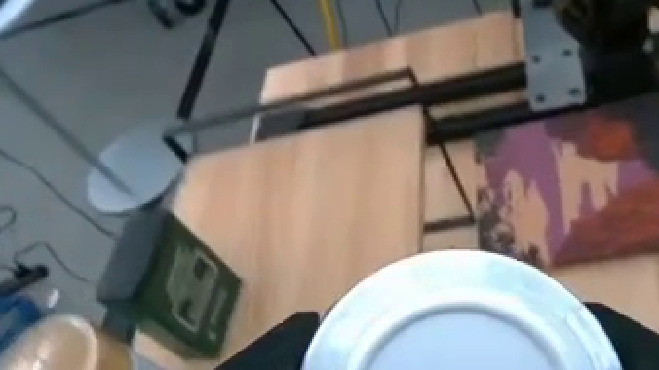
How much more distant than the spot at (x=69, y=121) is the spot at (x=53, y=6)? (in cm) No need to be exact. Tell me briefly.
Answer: 70 centimetres, approximately.
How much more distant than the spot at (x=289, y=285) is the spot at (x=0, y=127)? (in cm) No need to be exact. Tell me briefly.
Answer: 228 centimetres, approximately.
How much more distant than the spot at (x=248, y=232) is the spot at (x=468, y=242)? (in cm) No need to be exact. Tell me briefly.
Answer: 9 centimetres, approximately.
